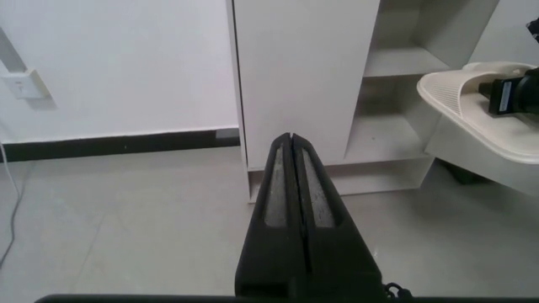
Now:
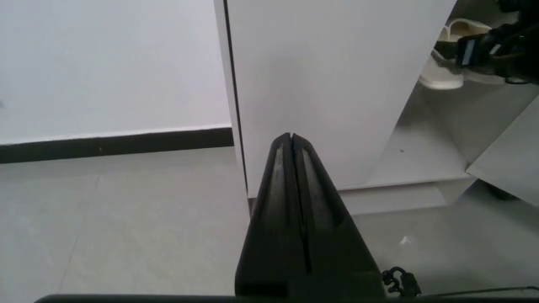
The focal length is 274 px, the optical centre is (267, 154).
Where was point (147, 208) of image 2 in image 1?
[165, 191]
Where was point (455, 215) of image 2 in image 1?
[423, 194]
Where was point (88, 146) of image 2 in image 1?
[116, 143]
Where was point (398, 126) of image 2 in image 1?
[369, 121]
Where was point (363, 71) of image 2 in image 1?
[326, 60]
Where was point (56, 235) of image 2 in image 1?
[87, 212]
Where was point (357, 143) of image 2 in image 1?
[330, 119]
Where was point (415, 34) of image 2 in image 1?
[357, 33]
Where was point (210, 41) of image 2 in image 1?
[220, 55]
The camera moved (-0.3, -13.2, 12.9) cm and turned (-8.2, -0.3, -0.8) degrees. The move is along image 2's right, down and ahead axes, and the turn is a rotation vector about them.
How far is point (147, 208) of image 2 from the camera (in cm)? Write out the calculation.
In image 1: (165, 191)
Lens distortion: small
With the camera's turn undone = (165, 191) rotated by (8.2, 0.3, 0.8) degrees = (167, 150)
Disparity in y = 150 − 208 = -58 px
Pixels from centre = 150 − 154 = -4 px
Depth = (focal length × move down − pixels from centre × move ahead) / disparity = (274 × (-13.2) − (-4) × 12.9) / (-58) = (-3616.8 − (-51.6)) / (-58) = -3565.2 / (-58) = 61.5 cm
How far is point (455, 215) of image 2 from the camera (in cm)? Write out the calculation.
In image 1: (423, 194)
Lens distortion: small
With the camera's turn undone = (423, 194) rotated by (8.2, 0.3, 0.8) degrees = (423, 157)
Disparity in y = 157 − 215 = -58 px
Pixels from centre = 157 − 154 = 3 px
Depth = (focal length × move down − pixels from centre × move ahead) / disparity = (274 × (-13.2) − 3 × 12.9) / (-58) = (-3616.8 − 38.7) / (-58) = -3655.5 / (-58) = 63.0 cm
